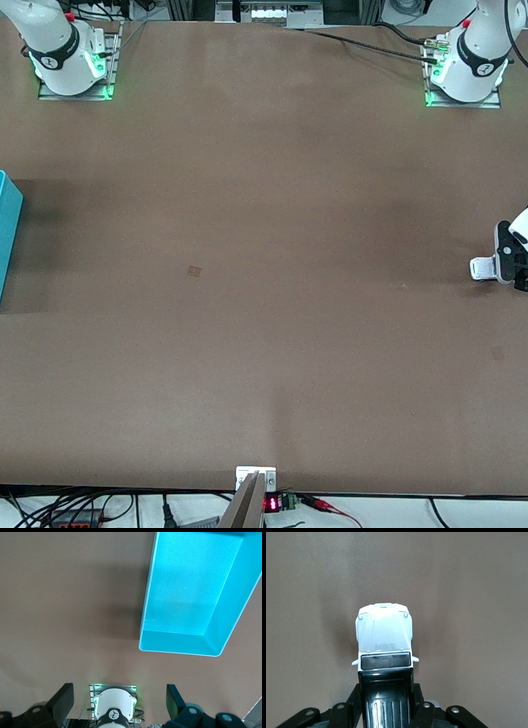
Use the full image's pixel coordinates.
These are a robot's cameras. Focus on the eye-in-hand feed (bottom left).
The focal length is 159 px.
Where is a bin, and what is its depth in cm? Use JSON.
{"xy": [180, 644], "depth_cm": 48.1}
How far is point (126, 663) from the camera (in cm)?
60.0
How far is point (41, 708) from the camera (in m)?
0.109
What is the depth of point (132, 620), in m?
0.505
